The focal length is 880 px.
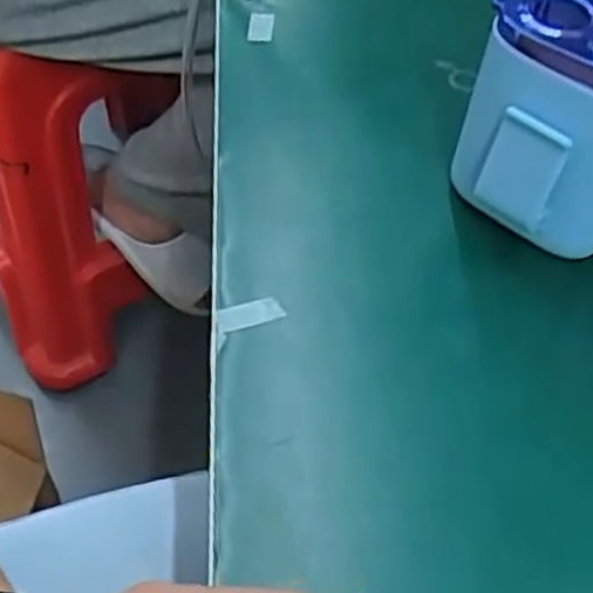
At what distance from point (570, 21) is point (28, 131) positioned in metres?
0.713

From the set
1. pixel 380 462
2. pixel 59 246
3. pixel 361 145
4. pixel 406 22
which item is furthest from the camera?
pixel 59 246

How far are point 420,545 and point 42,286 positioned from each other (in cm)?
89.6

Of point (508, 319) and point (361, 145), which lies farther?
point (361, 145)

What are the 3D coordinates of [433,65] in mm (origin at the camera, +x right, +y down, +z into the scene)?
(63, -107, 411)

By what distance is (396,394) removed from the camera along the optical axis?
0.300 metres

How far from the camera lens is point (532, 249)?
350 millimetres

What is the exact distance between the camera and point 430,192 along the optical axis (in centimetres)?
36.1

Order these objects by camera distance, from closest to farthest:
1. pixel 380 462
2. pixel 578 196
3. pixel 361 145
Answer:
pixel 380 462
pixel 578 196
pixel 361 145

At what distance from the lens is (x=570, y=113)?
29.4 cm

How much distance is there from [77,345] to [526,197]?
35.61 inches

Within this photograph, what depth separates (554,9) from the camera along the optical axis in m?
0.298

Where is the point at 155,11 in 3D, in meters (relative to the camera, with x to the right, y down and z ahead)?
(-0.116, -0.234, 0.722)

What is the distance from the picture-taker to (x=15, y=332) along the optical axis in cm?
113.4

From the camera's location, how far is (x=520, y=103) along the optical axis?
1.000ft

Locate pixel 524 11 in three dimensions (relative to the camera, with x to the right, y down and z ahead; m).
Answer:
(0.076, -0.095, 0.299)

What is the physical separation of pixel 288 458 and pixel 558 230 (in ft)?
0.439

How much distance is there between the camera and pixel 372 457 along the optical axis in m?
0.281

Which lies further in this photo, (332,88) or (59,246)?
(59,246)

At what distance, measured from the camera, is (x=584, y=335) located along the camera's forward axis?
0.323m

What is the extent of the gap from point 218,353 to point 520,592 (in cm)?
12.3

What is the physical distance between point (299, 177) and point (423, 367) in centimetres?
10.2

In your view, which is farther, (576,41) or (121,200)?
(121,200)
